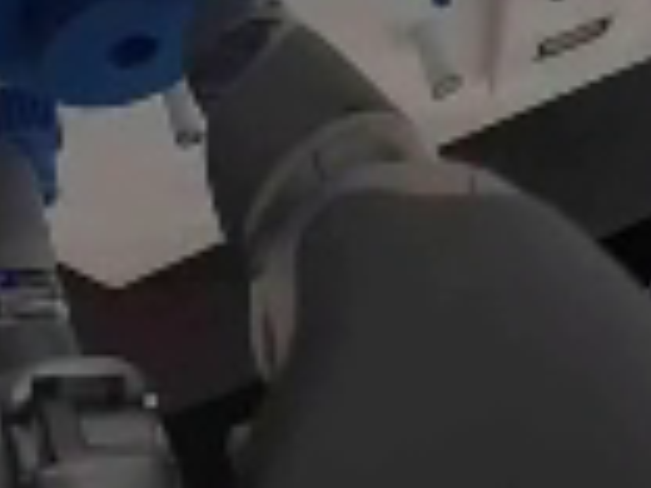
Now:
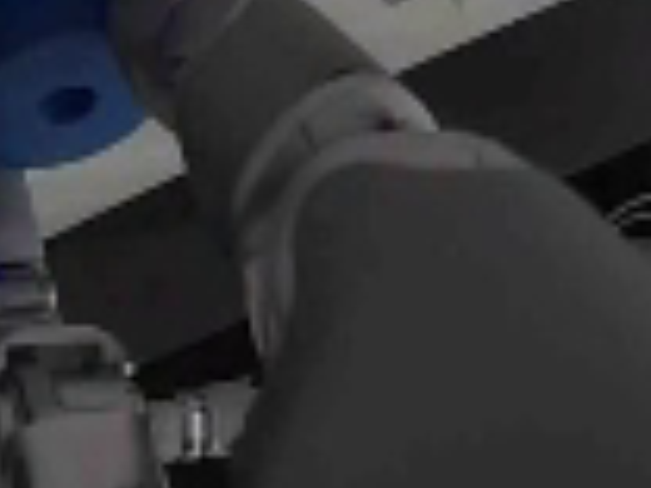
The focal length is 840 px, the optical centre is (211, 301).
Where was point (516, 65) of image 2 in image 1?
[564, 140]
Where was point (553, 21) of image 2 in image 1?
[591, 96]
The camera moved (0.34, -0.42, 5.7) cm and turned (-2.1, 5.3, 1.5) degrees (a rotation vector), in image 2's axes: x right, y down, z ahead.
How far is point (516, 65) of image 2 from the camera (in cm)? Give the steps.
In image 1: (564, 140)
Lens distortion: too large to triangulate
Estimated depth ≈ 31.7 cm
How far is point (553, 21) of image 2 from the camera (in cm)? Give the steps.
In image 1: (591, 96)
Lens distortion: too large to triangulate
Estimated depth ≈ 28.3 cm
